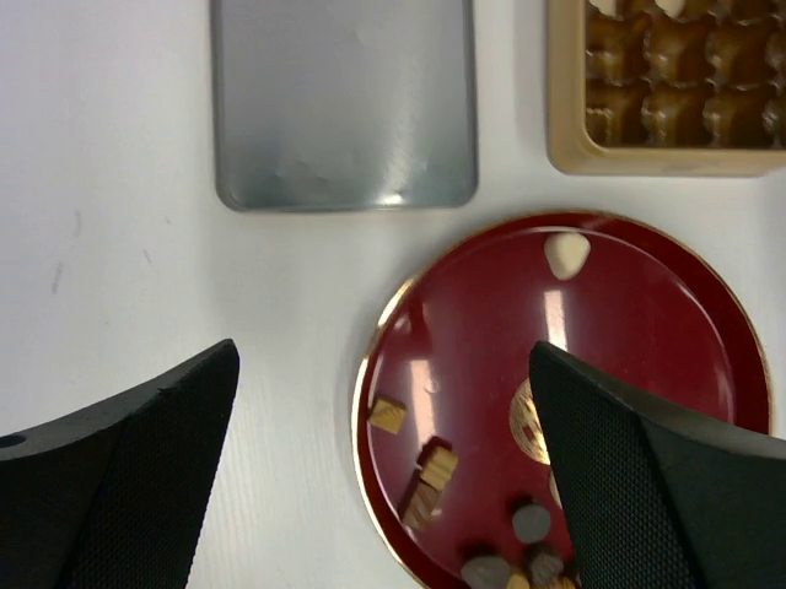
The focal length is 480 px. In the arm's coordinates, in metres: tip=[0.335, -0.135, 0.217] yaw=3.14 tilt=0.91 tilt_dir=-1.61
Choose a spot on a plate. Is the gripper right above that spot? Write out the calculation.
Plate: pixel (647, 313)
Where the gripper would land: (376, 332)
Offset right in the picture ≈ 0.203 m
Offset up in the picture ≈ 0.011 m
Picture right, in the arm's axes = (cos(yaw), sin(yaw)) = (cos(3.14), sin(3.14)) = (-1.000, 0.002)
Picture up, in the arm's axes = (-sin(yaw), cos(yaw)) = (-0.002, -1.000)
Move = offset right * picture right + offset up * picture up = 0.203 * (-1.000, 0.002) + 0.011 * (-0.002, -1.000) = (-0.203, -0.011) m
Goal = tip + move = (0.335, -0.135) + (-0.203, -0.011) = (0.132, -0.146) m
Length of the move = sqrt((-0.203)^2 + (-0.011)^2) = 0.203 m
Lined up (within 0.02 m)? 0.203 >= 0.02, so no
